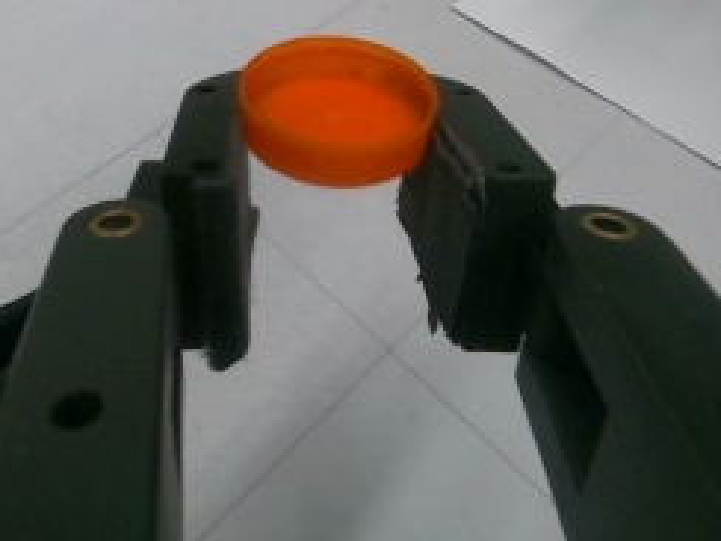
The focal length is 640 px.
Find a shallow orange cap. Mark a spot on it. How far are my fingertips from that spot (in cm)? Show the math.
Where the fingertips would meet: at (312, 161), depth ≈ 10.8 cm
Shallow orange cap: at (338, 107), depth ≈ 10.9 cm
Ahead = object depth − fingertip depth = 10.9 − 10.8 = 0.1 cm
Right of the fingertips ≈ 0.5 cm
Down from the fingertips ≈ -0.9 cm
Distance = √(ahead² + right² + down²) = √(0.1² + 0.5² + (-0.9)²) = 1.0 cm
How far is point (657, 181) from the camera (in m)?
0.185
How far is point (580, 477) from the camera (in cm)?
7.0
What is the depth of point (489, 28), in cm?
22.1
